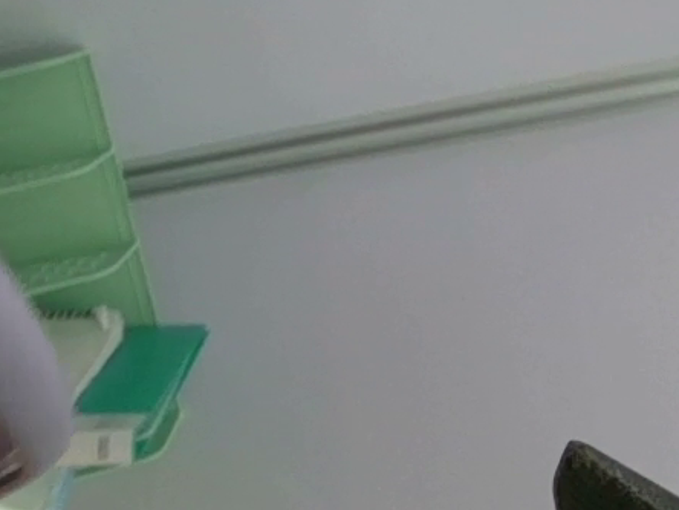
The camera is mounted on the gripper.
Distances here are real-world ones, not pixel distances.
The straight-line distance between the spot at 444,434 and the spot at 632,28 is 37.3 cm.
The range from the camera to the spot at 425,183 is 92.6 cm.
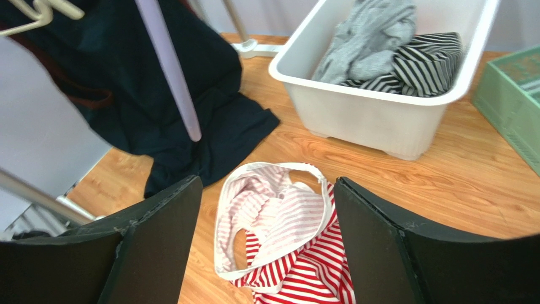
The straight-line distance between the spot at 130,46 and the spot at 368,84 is 42.0 cm.
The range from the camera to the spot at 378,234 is 8.7 cm.
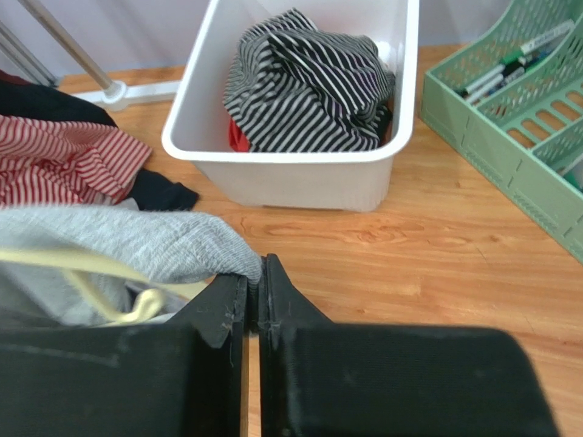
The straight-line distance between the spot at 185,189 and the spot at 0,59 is 58.2 cm.
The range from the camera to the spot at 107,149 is 61.6 cm.
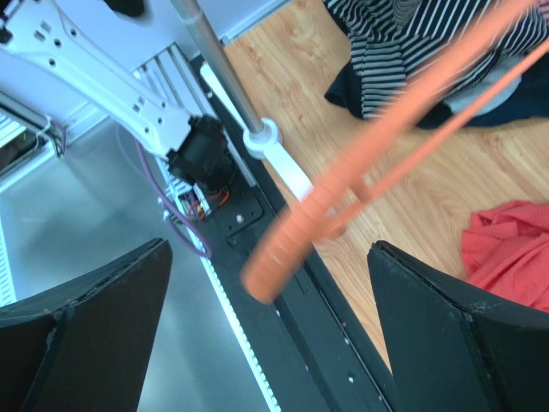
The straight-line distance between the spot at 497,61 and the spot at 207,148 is 38.4 cm.
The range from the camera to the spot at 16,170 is 73.0 cm.
